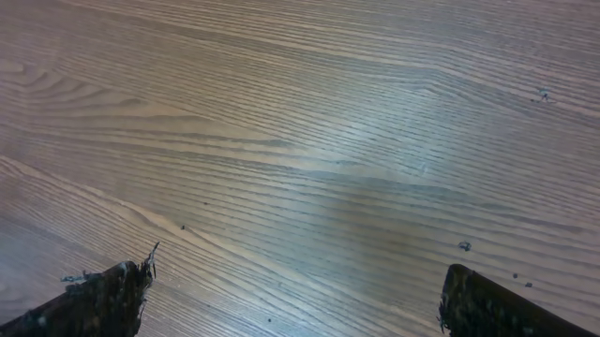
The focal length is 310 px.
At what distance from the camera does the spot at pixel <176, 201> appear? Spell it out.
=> Thirty-four centimetres
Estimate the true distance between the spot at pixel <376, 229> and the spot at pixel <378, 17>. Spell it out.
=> Twenty centimetres
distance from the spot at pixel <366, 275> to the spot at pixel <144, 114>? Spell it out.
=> Thirty centimetres
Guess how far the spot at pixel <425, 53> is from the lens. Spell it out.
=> Twenty-eight centimetres
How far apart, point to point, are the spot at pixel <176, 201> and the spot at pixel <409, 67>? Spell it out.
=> Twenty-eight centimetres
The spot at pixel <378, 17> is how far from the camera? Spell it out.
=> Twenty-nine centimetres
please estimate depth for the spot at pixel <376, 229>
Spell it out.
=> Twenty-nine centimetres
